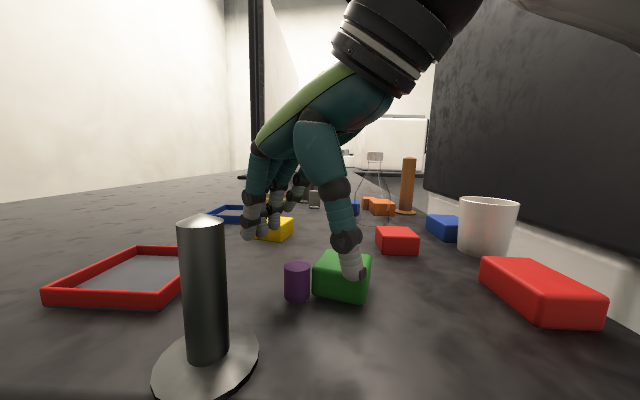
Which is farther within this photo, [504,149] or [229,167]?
[229,167]

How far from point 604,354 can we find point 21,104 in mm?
1917

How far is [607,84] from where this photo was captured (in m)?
0.376

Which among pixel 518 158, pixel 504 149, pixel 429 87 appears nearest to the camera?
pixel 518 158

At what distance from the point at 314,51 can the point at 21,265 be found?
3.573 meters

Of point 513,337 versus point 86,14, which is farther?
point 86,14

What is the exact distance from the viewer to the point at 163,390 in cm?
12.4

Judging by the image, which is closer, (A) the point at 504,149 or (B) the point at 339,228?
(B) the point at 339,228

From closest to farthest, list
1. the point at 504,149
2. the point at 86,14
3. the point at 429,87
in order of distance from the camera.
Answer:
the point at 504,149 < the point at 86,14 < the point at 429,87

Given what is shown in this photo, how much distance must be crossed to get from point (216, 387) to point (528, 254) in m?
0.652

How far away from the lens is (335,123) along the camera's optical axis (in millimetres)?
154

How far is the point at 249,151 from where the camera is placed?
3429mm

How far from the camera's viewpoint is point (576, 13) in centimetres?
14.2

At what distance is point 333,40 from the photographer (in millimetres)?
138

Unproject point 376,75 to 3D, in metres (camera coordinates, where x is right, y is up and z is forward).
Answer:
(0.031, 0.068, 0.129)

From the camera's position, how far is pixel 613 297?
0.368m

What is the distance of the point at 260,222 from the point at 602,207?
530 millimetres

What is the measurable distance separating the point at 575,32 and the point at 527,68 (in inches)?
4.02

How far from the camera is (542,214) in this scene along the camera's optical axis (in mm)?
481

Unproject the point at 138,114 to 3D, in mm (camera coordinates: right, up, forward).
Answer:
(-1362, 641, 1773)

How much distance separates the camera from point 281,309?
0.653ft

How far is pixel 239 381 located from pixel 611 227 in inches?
21.64

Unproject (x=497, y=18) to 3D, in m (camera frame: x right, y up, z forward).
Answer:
(0.474, 0.485, 0.631)
